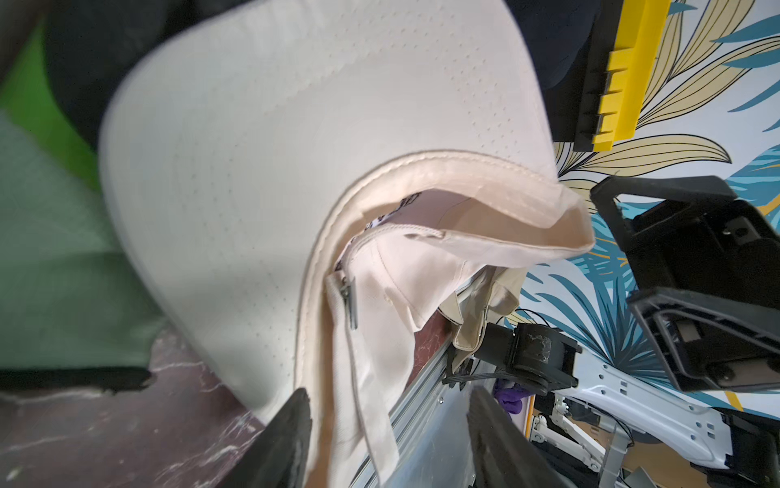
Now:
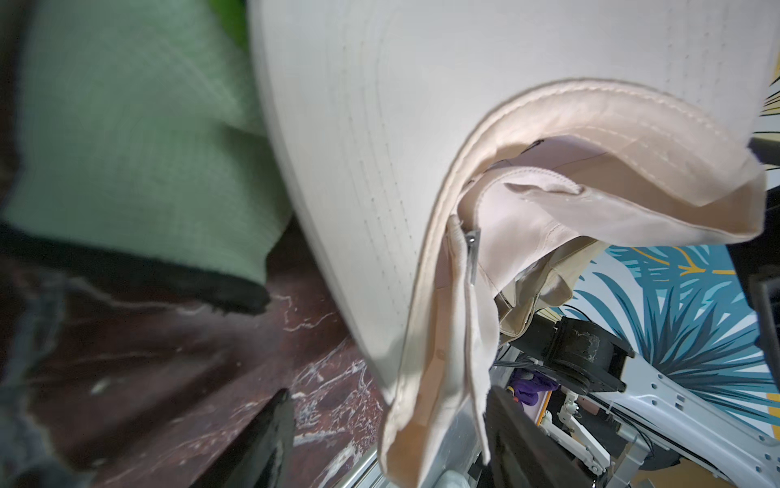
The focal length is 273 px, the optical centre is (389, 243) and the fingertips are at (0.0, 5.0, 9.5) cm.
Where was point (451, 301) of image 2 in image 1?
[332, 348]
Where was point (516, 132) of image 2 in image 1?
[377, 197]
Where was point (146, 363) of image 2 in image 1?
[58, 447]
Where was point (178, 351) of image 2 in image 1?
[90, 429]
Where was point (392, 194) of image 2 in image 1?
[258, 270]
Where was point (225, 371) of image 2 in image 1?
[142, 440]
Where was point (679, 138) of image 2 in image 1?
[508, 183]
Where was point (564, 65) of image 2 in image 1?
[401, 144]
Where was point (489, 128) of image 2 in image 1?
[350, 199]
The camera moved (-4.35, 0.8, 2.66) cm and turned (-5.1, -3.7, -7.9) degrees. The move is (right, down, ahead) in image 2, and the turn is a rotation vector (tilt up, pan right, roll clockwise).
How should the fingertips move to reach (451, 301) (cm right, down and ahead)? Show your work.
In image 1: (332, 348)
Lens distortion: small
With the camera's turn undone = (332, 348) rotated by (5.1, 3.7, 7.9) degrees = (340, 313)
Shift in x = 340 - 451 = -111 px
Pixels from centre = 340 - 389 = -49 px
Depth = (focal length * move right - pixels from centre * move ahead) / shift = (273 * (-4.35) - (-49) * 2.66) / (-111) = (-1187.55 - (-130.34)) / (-111) = -1057.21 / (-111) = 9.5 cm
Right of the camera = (x - centre x) * depth / focal length = (451 - 389) * 9.5 / 273 = 2.2 cm
Down from the camera = (y - centre y) * depth / focal length = (301 - 243) * 9.5 / 273 = 2.0 cm
Offset = (right, down, depth) - fingertips = (2.2, 2.0, 9.5) - (0.0, 5.0, 9.5) = (2.2, -3.0, 0.0) cm
Would the fingertips close on that exact spot? no
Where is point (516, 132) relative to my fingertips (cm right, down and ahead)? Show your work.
In image 1: (377, 197)
Lens distortion: small
With the camera's turn undone = (377, 197) rotated by (5.1, 3.7, 7.9) degrees = (403, 172)
Shift in x = 403 - 516 = -113 px
Pixels from centre = 403 - 389 = 14 px
Depth = (focal length * move right - pixels from centre * move ahead) / shift = (273 * (-4.35) - 14 * 2.66) / (-113) = (-1187.55 - 37.24) / (-113) = -1224.79 / (-113) = 10.8 cm
Right of the camera ~ 5.1 cm
Down from the camera ~ -4.1 cm
Offset = (right, down, depth) - fingertips = (5.1, -4.1, 10.8) - (0.0, 5.0, 9.5) = (5.1, -9.1, 1.3) cm
Would the fingertips close on that exact spot? no
